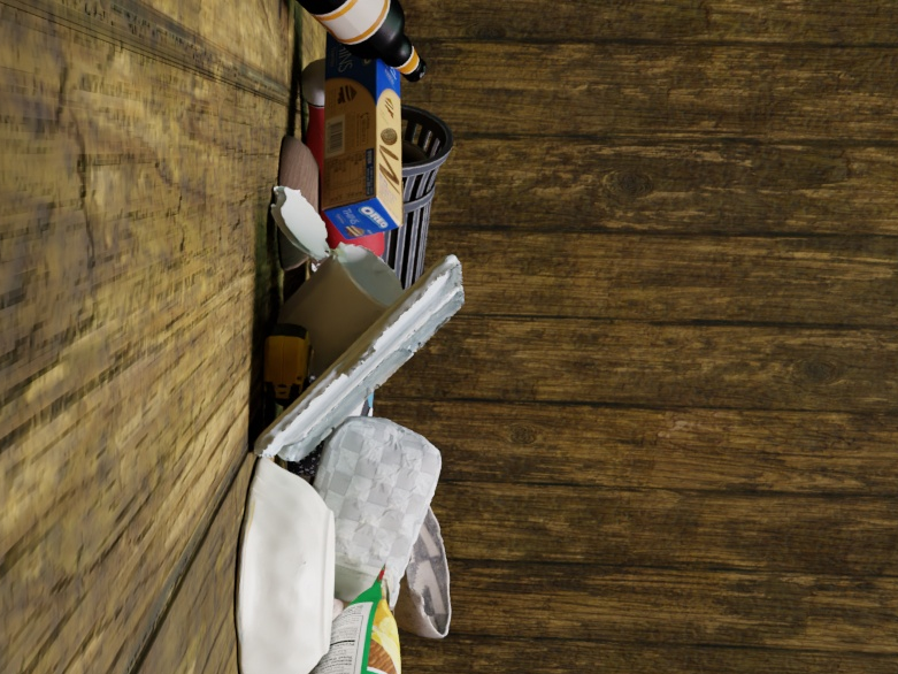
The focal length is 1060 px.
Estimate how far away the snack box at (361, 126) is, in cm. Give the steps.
Edges: (345, 46), (345, 239)
Real span ≈ 17.7 cm
Apparent span = 239 − 46 = 193 px
Distance = focal length × real span ÷ apparent span = 1060 × 17.7 ÷ 193 = 97.2 cm
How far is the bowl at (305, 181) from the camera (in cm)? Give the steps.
Edges: (298, 138), (298, 266)
Real span ≈ 11.3 cm
Apparent span = 266 − 138 = 128 px
Distance = focal length × real span ÷ apparent span = 1060 × 11.3 ÷ 128 = 93.6 cm
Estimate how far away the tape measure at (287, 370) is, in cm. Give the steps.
Edges: (289, 324), (284, 406)
Real span ≈ 6.6 cm
Apparent span = √((289 − 284)² + (406 − 324)²) = 82 px
Distance = focal length × real span ÷ apparent span = 1060 × 6.6 ÷ 82 = 85.3 cm
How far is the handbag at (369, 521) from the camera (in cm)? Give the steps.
Edges: (398, 423), (338, 597)
Real span ≈ 16.9 cm
Apparent span = √((398 − 338)² + (597 − 423)²) = 184 px
Distance = focal length × real span ÷ apparent span = 1060 × 16.9 ÷ 184 = 97.4 cm
